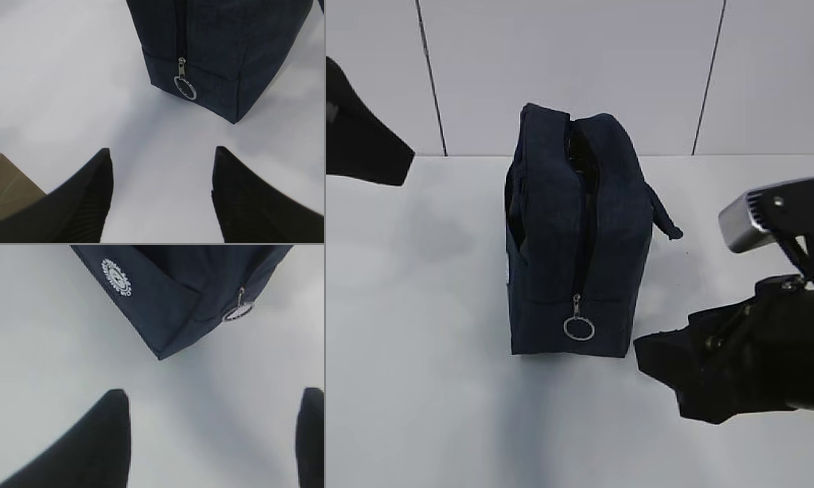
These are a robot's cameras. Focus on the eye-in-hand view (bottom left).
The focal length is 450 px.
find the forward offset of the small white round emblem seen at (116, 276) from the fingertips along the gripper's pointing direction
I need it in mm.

207

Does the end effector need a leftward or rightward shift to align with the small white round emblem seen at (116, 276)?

left

